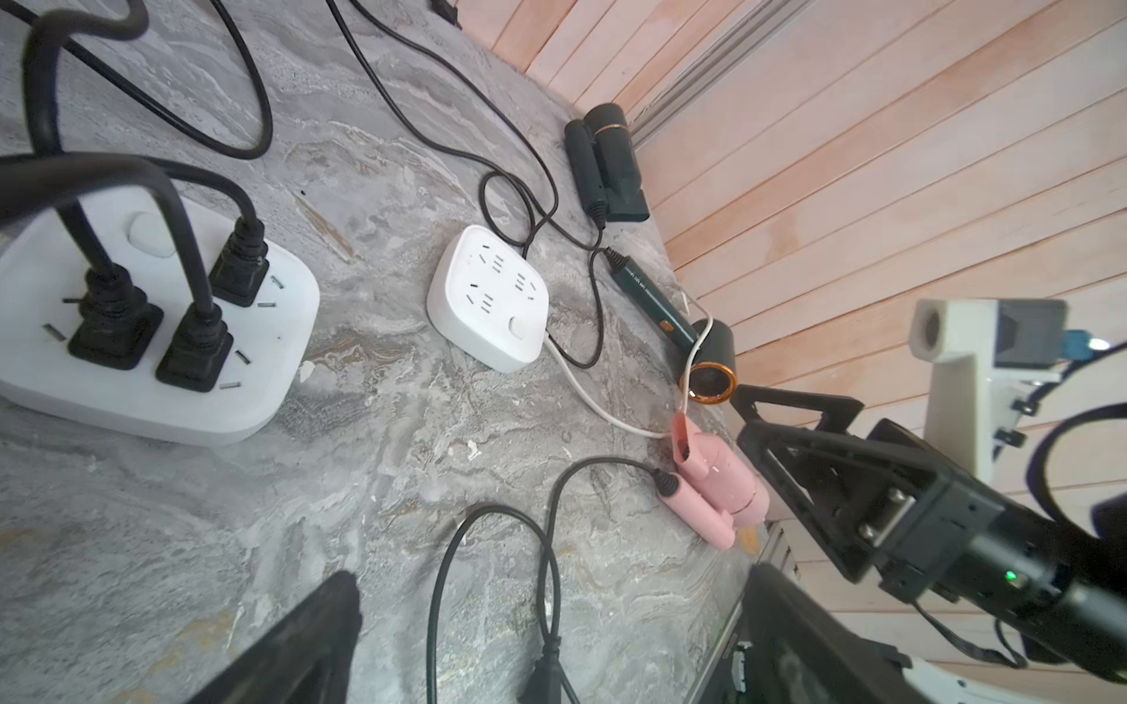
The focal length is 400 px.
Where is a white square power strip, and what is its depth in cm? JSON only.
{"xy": [487, 297], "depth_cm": 30.1}
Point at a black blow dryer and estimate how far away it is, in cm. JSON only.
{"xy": [596, 138], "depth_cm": 54.4}
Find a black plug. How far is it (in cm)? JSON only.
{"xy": [546, 683], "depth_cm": 24.7}
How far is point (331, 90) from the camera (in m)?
0.296
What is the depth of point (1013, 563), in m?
0.185
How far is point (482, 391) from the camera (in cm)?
30.7
